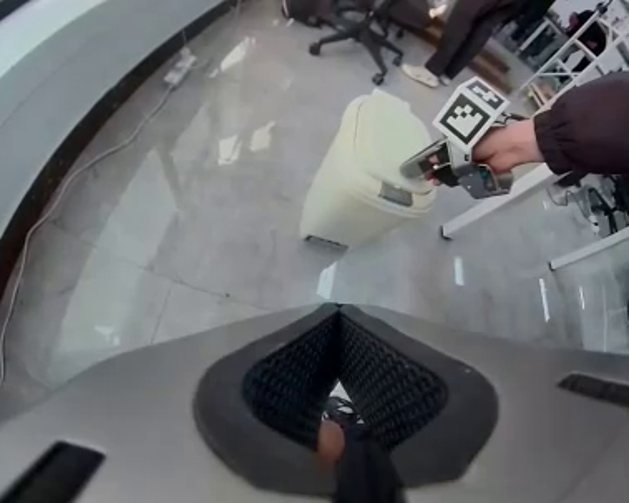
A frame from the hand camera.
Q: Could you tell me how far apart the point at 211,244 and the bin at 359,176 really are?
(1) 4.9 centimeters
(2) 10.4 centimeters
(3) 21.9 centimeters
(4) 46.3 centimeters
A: 4
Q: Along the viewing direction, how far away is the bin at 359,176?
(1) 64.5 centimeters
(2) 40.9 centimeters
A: 2
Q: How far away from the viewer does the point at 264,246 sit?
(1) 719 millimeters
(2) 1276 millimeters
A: 1
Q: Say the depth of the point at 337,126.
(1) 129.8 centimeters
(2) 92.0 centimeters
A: 2
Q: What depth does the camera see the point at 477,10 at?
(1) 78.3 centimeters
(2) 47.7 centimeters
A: 1
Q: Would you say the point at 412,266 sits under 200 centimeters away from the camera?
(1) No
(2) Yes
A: 2
